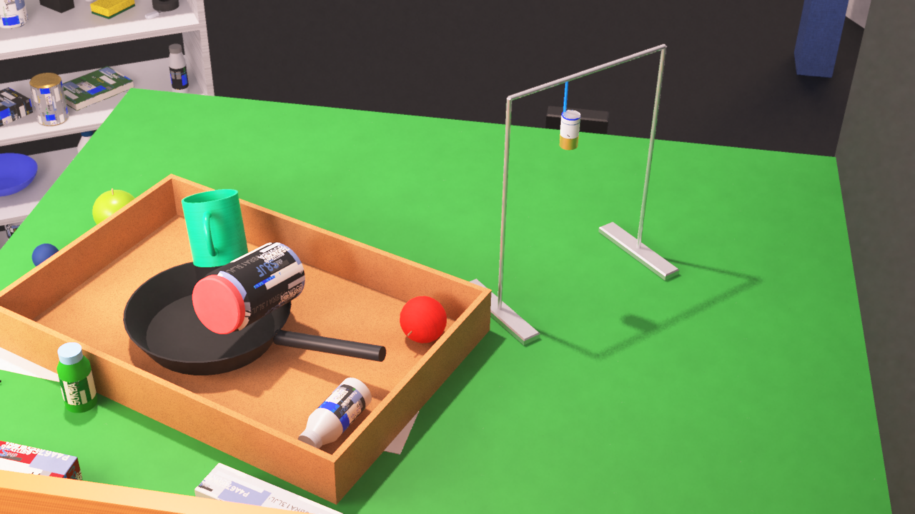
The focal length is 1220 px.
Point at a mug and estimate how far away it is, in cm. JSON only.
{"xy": [214, 227], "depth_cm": 179.3}
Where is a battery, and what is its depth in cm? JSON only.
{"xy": [570, 130], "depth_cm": 169.1}
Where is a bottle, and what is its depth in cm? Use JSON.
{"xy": [76, 379], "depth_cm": 161.8}
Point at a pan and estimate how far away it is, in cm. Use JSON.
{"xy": [202, 350], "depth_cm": 175.0}
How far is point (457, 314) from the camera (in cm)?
181.2
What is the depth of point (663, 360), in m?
1.76
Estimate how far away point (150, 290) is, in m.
1.81
